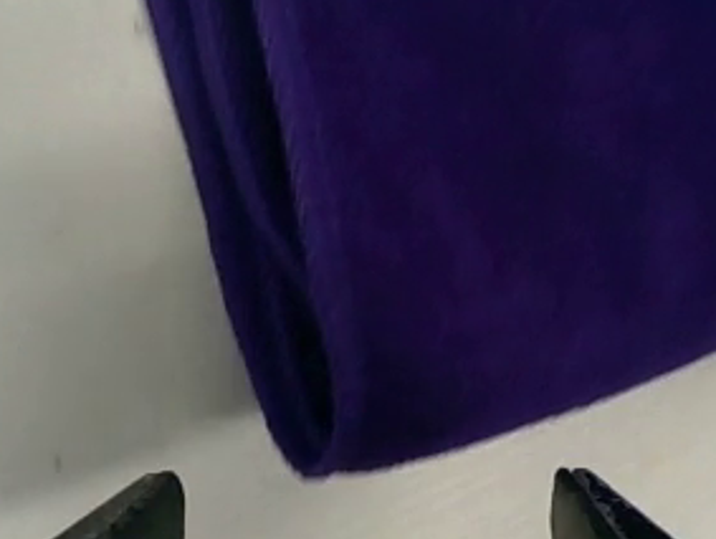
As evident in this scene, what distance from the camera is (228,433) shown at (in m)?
0.19

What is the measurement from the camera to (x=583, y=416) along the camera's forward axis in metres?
0.22

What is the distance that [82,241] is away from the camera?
0.17 metres

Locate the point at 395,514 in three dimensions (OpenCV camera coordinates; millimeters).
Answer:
(8, 53, 210)

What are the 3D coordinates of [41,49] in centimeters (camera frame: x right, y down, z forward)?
(-4.8, -3.4, 15.6)

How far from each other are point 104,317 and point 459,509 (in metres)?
0.09

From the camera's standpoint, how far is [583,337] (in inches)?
7.56

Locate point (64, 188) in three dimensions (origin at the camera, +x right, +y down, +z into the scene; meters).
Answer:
(-0.047, -0.013, 0.164)

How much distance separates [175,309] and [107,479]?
0.115 feet

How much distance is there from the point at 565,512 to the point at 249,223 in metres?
0.07

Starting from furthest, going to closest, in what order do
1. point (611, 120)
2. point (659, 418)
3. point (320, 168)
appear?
point (659, 418)
point (611, 120)
point (320, 168)

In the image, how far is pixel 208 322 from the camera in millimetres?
181

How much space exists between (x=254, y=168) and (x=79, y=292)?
37 millimetres

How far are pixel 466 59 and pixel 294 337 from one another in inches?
2.23

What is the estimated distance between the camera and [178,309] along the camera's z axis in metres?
0.18

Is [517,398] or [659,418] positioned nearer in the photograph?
[517,398]

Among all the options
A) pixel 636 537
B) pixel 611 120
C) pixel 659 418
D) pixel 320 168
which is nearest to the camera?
pixel 636 537

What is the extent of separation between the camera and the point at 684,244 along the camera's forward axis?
0.644 feet

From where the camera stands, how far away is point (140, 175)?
16.8cm

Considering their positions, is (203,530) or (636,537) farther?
(203,530)

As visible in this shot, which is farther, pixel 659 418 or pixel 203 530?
pixel 659 418

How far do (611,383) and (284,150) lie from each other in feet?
0.28

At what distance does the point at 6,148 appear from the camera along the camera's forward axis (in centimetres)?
15.9
